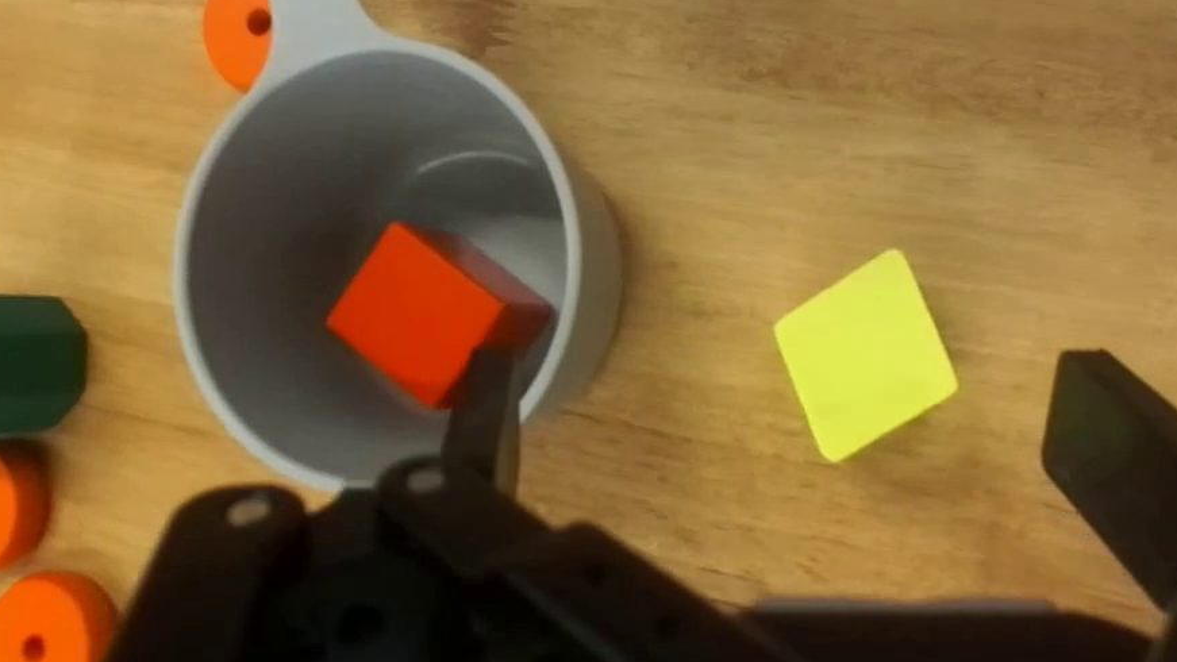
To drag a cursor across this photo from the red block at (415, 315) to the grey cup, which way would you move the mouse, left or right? Right.
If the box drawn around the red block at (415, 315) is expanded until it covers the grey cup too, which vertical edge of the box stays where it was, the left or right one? Left.
